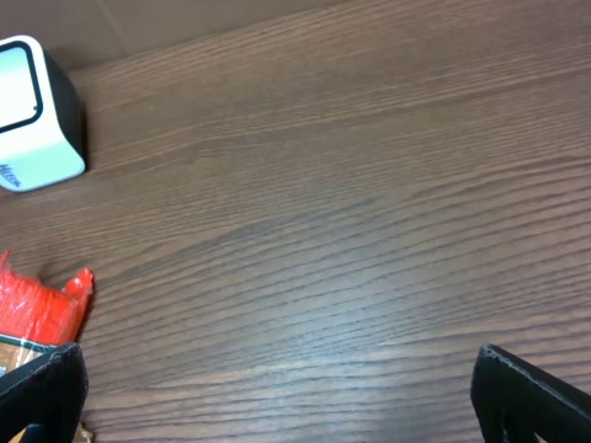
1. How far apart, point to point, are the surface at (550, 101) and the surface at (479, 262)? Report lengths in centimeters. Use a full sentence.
The Euclidean distance from the surface at (550, 101) to the surface at (479, 262) measures 17.6 cm.
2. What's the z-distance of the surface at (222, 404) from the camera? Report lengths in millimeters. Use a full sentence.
Relative to the camera, the surface at (222, 404) sits at a depth of 295 mm.
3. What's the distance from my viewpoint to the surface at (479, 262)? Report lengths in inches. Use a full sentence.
The depth of the surface at (479, 262) is 12.5 in.
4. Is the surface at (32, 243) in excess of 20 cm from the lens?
Yes
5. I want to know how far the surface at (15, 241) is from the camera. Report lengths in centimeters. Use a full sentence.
From the lens, the surface at (15, 241) is about 37.8 cm away.
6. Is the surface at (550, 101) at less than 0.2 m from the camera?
No
